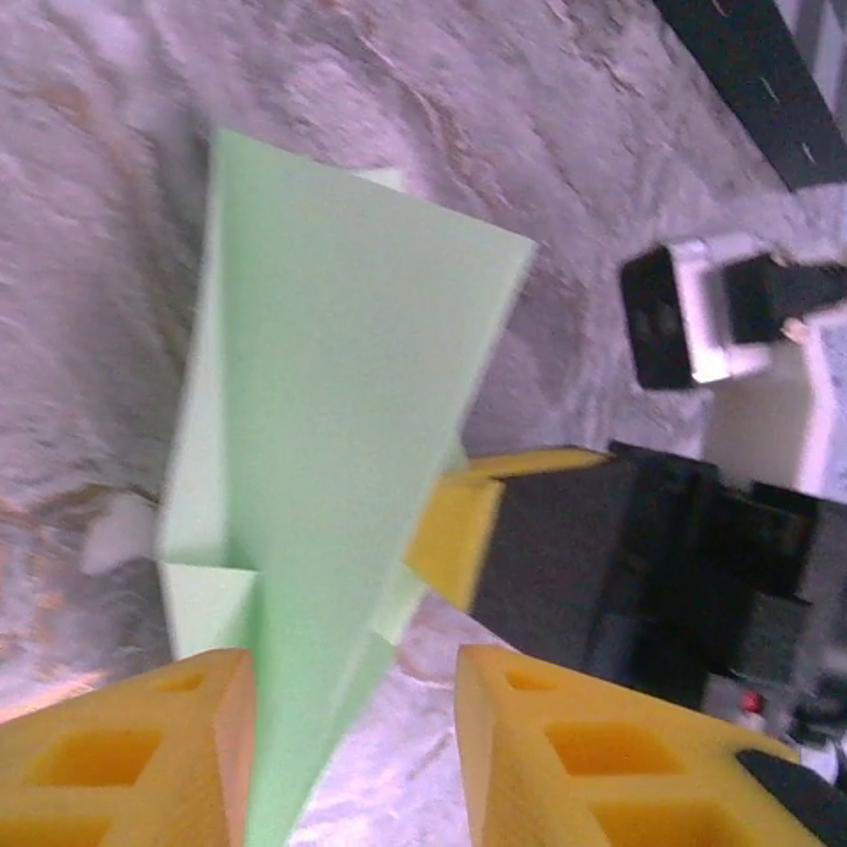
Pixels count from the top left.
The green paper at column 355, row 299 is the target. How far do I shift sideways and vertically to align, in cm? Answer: right 0.1 centimeters, up 3.4 centimeters
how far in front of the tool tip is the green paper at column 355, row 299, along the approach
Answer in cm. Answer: 7.0 centimeters
